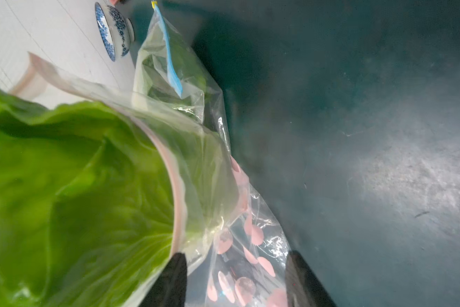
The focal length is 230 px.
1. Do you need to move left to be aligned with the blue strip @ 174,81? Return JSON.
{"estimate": true}
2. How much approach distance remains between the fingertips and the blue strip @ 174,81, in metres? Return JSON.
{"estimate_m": 0.167}
